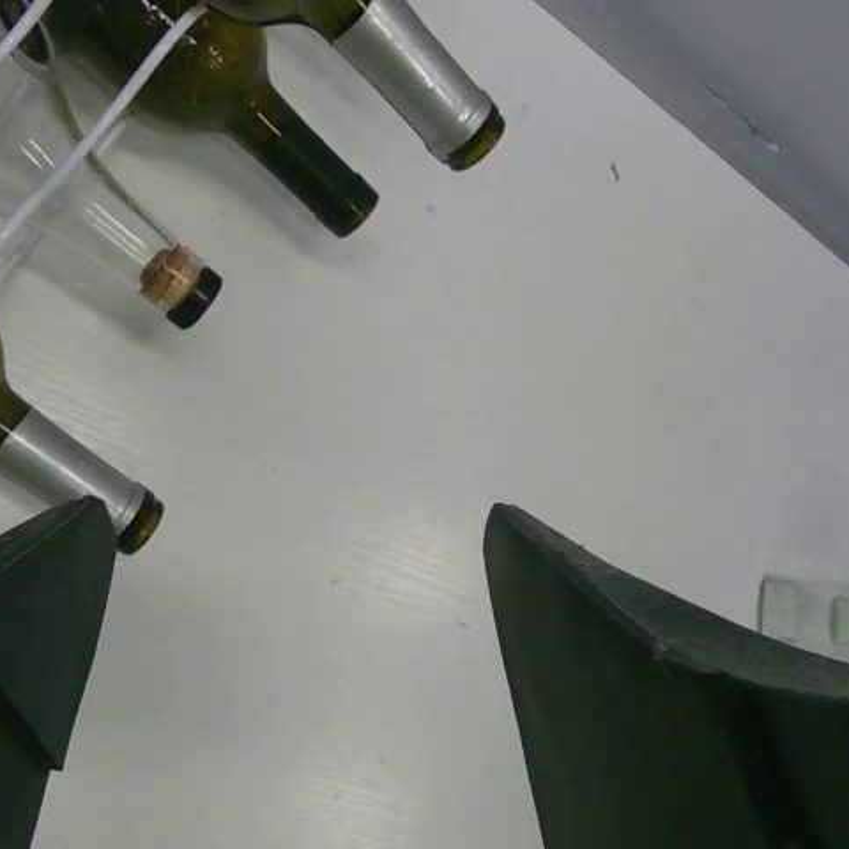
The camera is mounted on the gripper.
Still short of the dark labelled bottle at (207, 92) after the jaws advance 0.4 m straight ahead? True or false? false
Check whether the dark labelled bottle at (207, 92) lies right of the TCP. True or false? false
